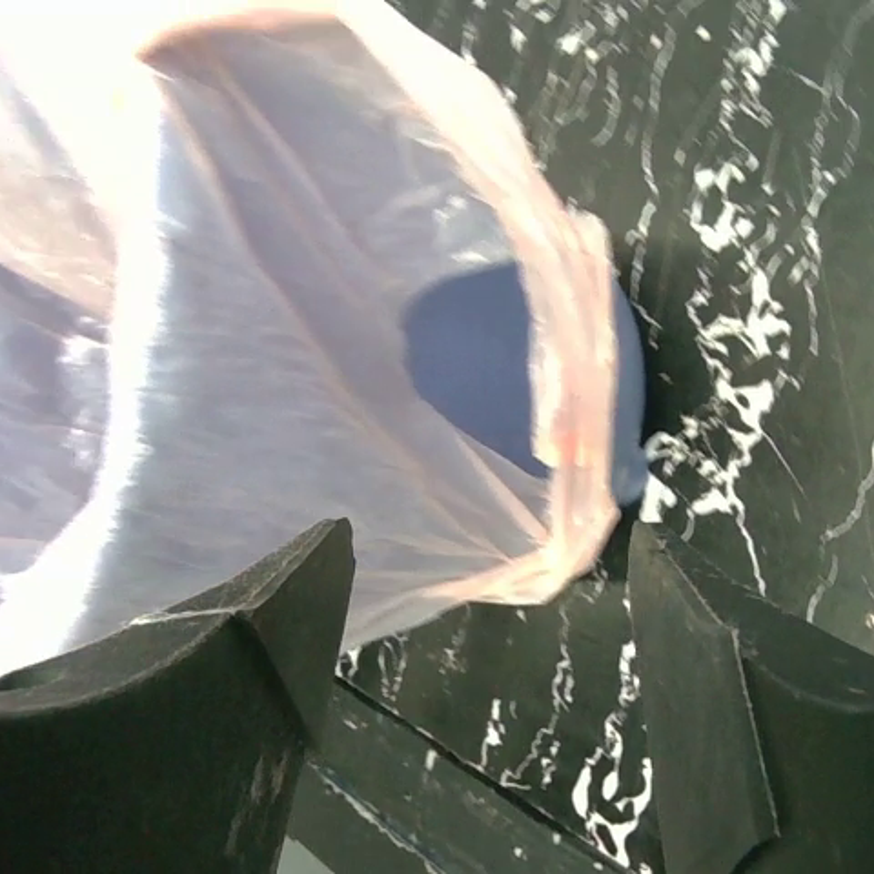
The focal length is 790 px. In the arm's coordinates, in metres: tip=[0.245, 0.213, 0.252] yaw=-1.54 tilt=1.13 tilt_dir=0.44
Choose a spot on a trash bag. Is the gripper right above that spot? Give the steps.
Trash bag: pixel (232, 310)
Where the gripper would land: (861, 531)
Error right in the picture ≈ -0.056 m
Error up in the picture ≈ 0.051 m
Picture right, in the arm's axes = (cos(yaw), sin(yaw)) = (cos(-1.54), sin(-1.54)) = (0.031, -1.000)
Picture up, in the arm's axes = (-sin(yaw), cos(yaw)) = (1.000, 0.031)
Move = error right × picture right + error up × picture up = -0.056 × (0.031, -1.000) + 0.051 × (1.000, 0.031) = (0.049, 0.058) m
New position = tip + move = (0.245, 0.213) + (0.049, 0.058) = (0.294, 0.271) m
Distance to move = √(0.049² + 0.058²) = 0.076 m
Lined up (within 0.02 m)? 0.076 ≥ 0.02, so no
